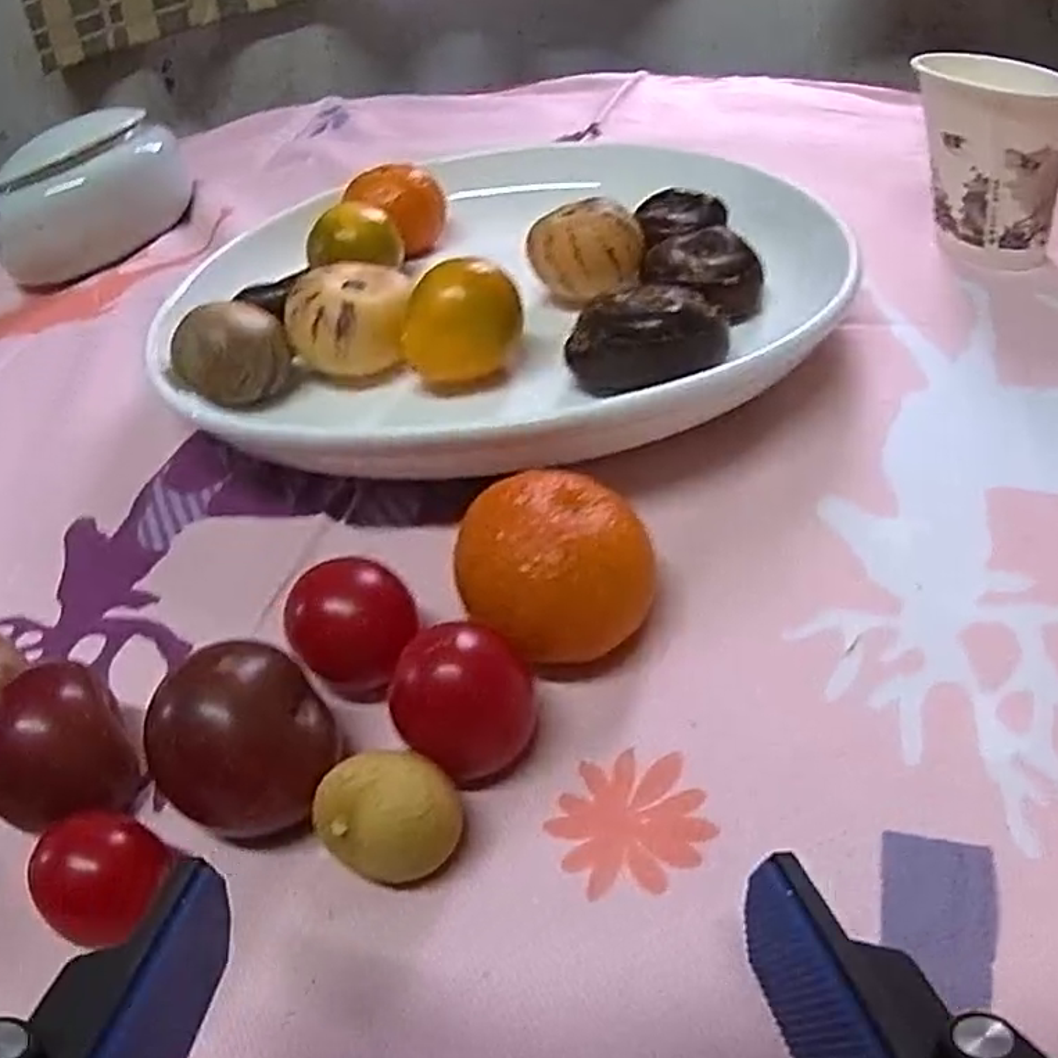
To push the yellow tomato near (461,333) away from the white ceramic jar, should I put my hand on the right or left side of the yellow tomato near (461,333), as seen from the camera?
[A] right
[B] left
B
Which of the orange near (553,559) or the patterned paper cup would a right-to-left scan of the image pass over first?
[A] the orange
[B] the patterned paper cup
B
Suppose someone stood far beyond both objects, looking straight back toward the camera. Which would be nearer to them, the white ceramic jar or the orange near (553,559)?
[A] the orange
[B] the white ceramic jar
B
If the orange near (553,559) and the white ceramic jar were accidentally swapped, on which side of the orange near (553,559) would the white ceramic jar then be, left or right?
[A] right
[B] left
A
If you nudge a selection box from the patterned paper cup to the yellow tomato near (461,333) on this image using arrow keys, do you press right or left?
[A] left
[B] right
A
